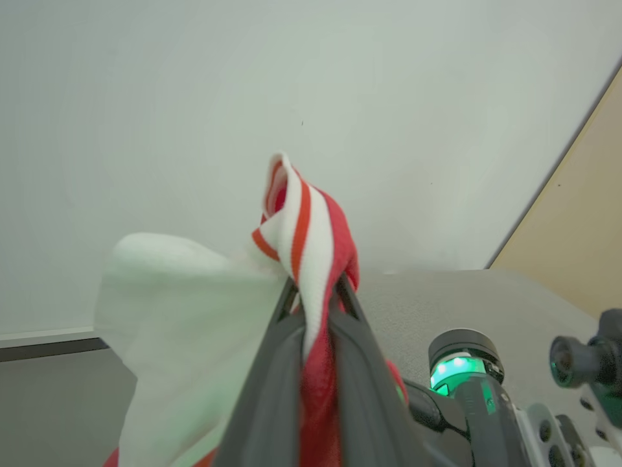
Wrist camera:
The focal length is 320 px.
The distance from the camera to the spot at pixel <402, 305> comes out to 26 in.
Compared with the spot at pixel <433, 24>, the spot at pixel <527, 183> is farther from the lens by 26 in.
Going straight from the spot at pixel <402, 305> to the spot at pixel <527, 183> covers 44 in.
